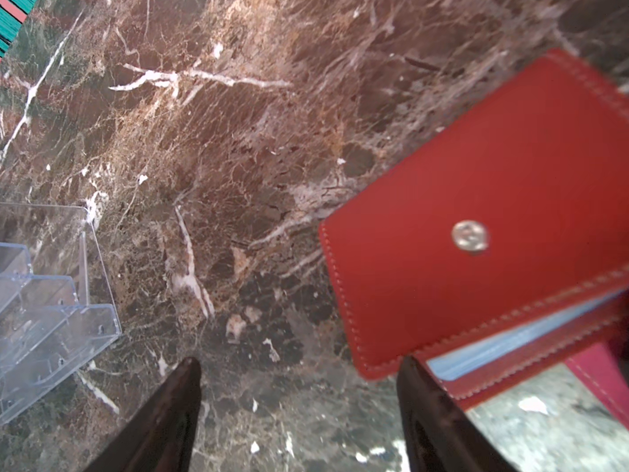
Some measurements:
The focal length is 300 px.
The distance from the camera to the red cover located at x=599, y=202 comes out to 3 inches.
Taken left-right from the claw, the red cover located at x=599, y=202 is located 3 inches to the right.
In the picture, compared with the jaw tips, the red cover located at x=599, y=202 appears higher.
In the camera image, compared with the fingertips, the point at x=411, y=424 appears lower.
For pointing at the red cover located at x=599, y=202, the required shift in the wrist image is up.
